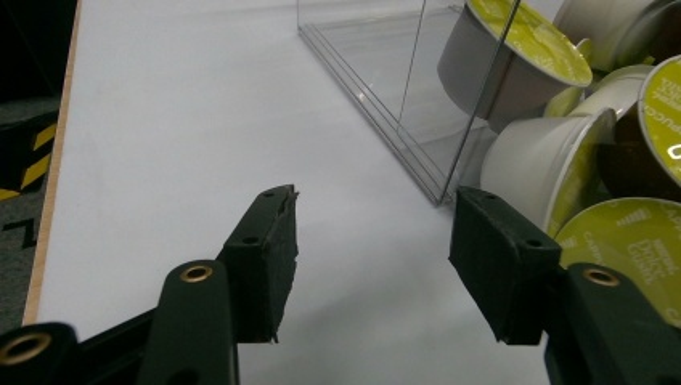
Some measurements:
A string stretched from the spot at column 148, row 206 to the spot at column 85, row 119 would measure 81 millimeters.
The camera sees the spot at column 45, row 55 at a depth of 1080 millimeters.
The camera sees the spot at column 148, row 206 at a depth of 152 millimeters.
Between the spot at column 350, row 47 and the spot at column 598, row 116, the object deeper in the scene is the spot at column 350, row 47.
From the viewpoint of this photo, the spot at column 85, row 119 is 190 millimeters away.
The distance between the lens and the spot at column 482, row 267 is 81 millimeters.
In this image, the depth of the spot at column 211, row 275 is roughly 63 millimeters.
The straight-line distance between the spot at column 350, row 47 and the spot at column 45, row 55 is 1282 millimeters.
